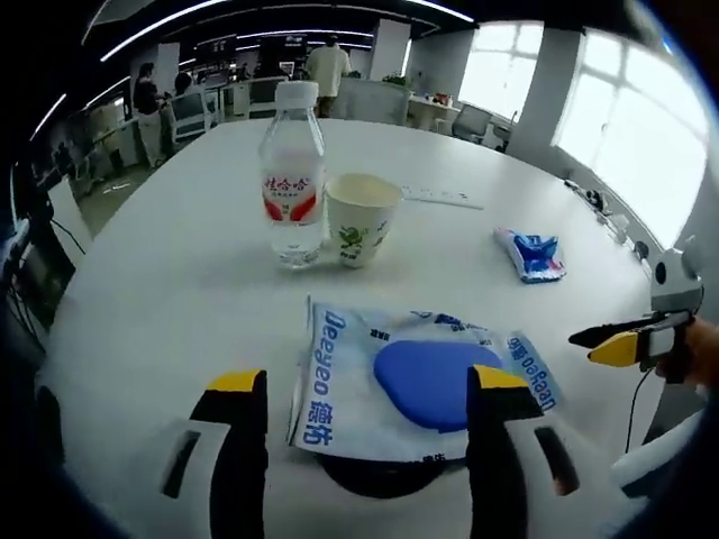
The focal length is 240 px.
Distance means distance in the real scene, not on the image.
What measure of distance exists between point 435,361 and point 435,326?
0.042m

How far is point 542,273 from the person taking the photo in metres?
0.296

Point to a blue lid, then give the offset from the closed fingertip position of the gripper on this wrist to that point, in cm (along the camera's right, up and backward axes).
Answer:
(421, 382), offset (3.9, -2.6, -1.8)

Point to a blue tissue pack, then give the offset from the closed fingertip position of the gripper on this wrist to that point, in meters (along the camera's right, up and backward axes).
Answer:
(533, 253), offset (0.262, 0.072, -0.181)

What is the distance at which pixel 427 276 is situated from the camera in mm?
262

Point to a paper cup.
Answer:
(362,219)

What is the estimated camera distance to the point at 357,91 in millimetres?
1177

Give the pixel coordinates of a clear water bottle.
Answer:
[294,180]

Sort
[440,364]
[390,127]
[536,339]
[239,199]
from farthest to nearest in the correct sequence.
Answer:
1. [390,127]
2. [239,199]
3. [536,339]
4. [440,364]

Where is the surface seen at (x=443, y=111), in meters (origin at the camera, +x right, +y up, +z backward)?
(1.047, 2.142, -2.637)

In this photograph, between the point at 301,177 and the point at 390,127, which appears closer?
the point at 301,177

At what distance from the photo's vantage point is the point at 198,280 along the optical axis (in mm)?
206

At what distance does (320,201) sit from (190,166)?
447 mm

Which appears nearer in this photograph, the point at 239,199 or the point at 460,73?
the point at 239,199

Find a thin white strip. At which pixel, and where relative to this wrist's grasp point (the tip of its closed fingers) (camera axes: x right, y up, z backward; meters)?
(444, 197), offset (0.146, 0.181, -0.287)

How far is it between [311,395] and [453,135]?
3158 millimetres

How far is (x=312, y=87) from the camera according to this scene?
0.431 feet

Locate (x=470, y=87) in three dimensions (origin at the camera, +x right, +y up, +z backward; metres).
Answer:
(1.802, 3.153, -2.961)

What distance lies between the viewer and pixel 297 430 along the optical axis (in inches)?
3.80

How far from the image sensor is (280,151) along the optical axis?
14.9cm

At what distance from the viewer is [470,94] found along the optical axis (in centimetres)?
301.2

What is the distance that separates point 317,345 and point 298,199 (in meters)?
0.111

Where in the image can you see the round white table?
(157, 281)
